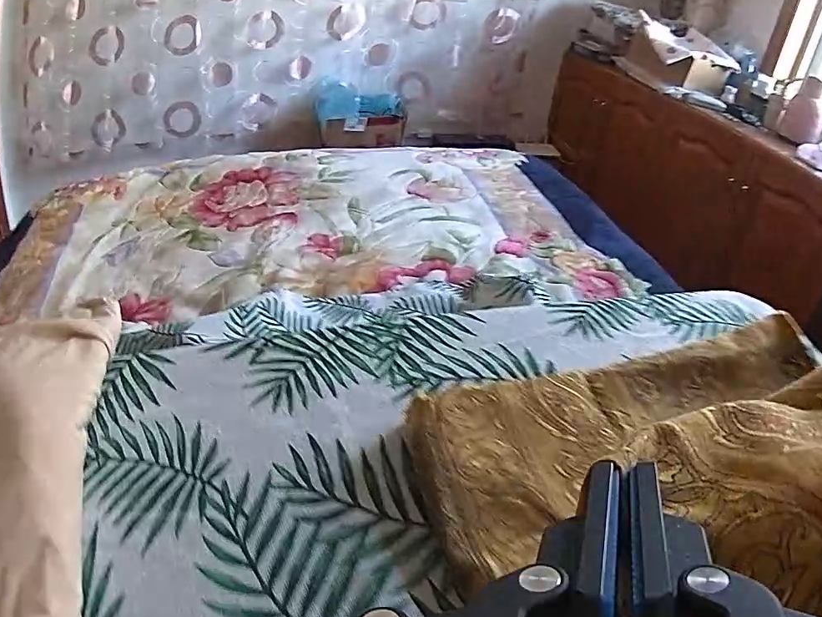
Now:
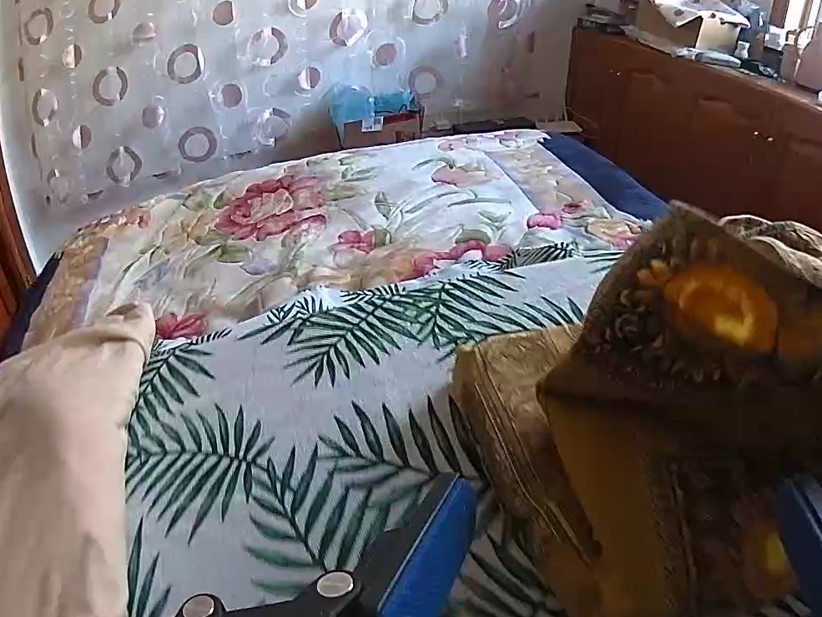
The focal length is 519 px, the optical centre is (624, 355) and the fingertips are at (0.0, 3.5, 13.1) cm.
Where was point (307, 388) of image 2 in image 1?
[265, 412]
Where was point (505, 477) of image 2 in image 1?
[449, 528]
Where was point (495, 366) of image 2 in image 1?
[447, 417]
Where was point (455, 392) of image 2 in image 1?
[407, 436]
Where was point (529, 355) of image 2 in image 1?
[481, 408]
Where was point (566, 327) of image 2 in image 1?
[520, 381]
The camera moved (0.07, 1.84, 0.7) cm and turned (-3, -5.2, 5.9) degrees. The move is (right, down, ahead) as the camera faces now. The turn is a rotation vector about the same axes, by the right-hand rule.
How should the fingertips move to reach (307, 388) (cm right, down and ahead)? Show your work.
Same point in image 1: (265, 412)
Lens distortion: too large to triangulate
Depth ~ 22.5 cm
Right of the camera ~ -15.9 cm
Down from the camera ~ 1.7 cm
From the fingertips = (right, down, depth) - fingertips = (-15.9, 1.7, 22.5) - (0.0, 3.5, 13.1) = (-15.9, -1.8, 9.4) cm
Between the fingers? no
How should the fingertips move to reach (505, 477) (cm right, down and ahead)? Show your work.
Same point in image 1: (449, 528)
Lens distortion: too large to triangulate
Depth ~ 19.8 cm
Right of the camera ~ -4.7 cm
Down from the camera ~ 4.8 cm
From the fingertips = (right, down, depth) - fingertips = (-4.7, 4.8, 19.8) - (0.0, 3.5, 13.1) = (-4.7, 1.3, 6.7) cm
Between the fingers? no
